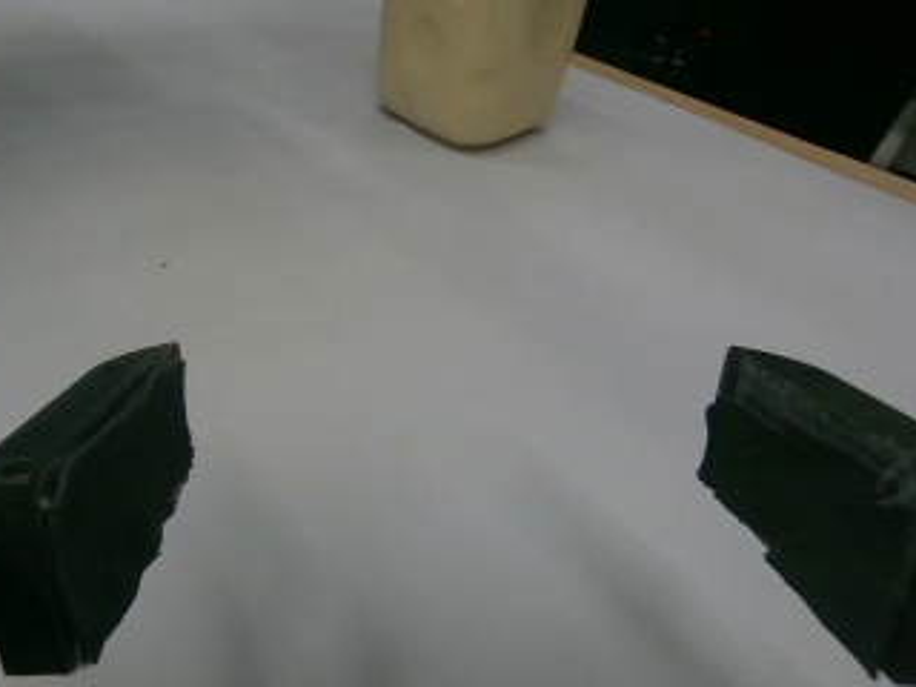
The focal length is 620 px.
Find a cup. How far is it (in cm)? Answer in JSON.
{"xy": [473, 67], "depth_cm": 29.8}
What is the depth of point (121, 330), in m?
0.20
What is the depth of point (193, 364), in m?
0.20
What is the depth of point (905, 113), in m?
1.35
